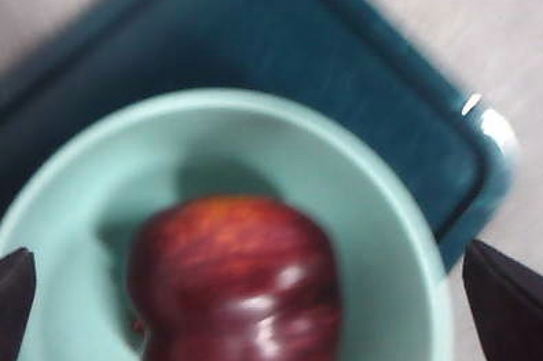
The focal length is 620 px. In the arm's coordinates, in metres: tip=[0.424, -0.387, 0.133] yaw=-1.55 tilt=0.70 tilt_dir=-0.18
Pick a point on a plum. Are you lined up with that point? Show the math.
Plum: at (237, 310)
Spot straight below the gripper: (225, 280)
Error right in the image ~ 0.003 m
Error up in the image ~ -0.008 m
Image right, in the arm's axes = (cos(yaw), sin(yaw)) = (cos(-1.55), sin(-1.55)) = (0.021, -1.000)
Image up, in the arm's axes = (-sin(yaw), cos(yaw)) = (1.000, 0.021)
Move = error right * image right + error up * image up = 0.003 * (0.021, -1.000) + (-0.008) * (1.000, 0.021) = (-0.008, -0.003) m
New position = tip + move = (0.424, -0.387) + (-0.008, -0.003) = (0.416, -0.390) m
Distance to move = sqrt((-0.008)**2 + (-0.003)**2) = 0.009 m
Lined up (within 0.02 m)? 0.009 < 0.02, so yes
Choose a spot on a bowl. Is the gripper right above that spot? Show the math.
Bowl: at (393, 235)
Spot straight below the gripper: (225, 280)
Error right in the image ~ 0.052 m
Error up in the image ~ 0.013 m
Image right, in the arm's axes = (cos(yaw), sin(yaw)) = (cos(-1.55), sin(-1.55)) = (0.021, -1.000)
Image up, in the arm's axes = (-sin(yaw), cos(yaw)) = (1.000, 0.021)
Move = error right * image right + error up * image up = 0.052 * (0.021, -1.000) + 0.013 * (1.000, 0.021) = (0.014, -0.052) m
New position = tip + move = (0.424, -0.387) + (0.014, -0.052) = (0.438, -0.439) m
Distance to move = sqrt(0.014**2 + (-0.052)**2) = 0.054 m
Lined up (within 0.02 m)? 0.054 >= 0.02, so no
